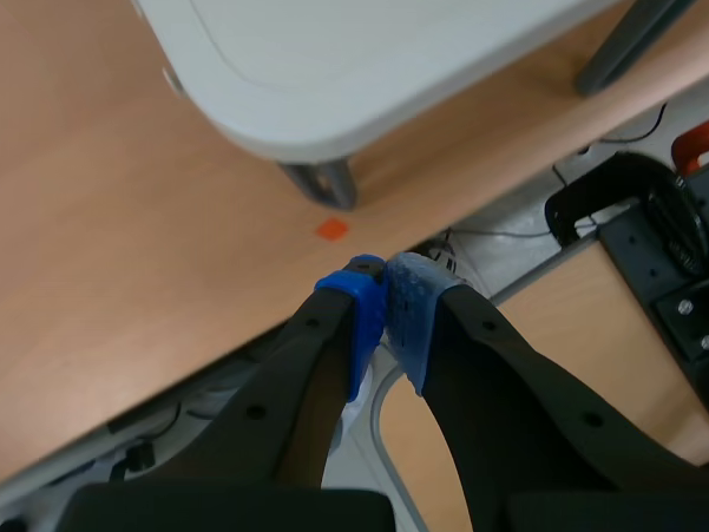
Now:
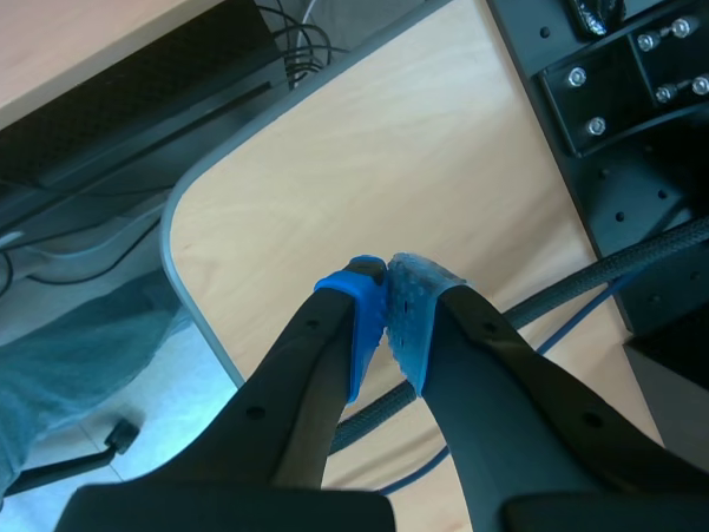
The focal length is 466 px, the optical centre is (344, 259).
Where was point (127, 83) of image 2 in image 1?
hidden
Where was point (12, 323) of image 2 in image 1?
[165, 451]
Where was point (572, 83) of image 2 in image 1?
[682, 310]
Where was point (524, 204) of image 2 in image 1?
[654, 398]
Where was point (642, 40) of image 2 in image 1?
out of view
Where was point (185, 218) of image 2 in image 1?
[391, 404]
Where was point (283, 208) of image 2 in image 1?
hidden
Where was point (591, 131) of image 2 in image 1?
[704, 345]
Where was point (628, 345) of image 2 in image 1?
out of view
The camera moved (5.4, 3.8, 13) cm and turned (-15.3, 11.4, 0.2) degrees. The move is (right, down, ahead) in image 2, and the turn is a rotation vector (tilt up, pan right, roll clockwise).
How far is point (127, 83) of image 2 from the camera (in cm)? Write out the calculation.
Same point in image 1: hidden, so can't triangulate
Estimated depth ~ 41.6 cm
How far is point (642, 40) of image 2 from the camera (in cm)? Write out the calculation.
Same point in image 1: out of view, so can't triangulate
Estimated depth ~ 24.5 cm
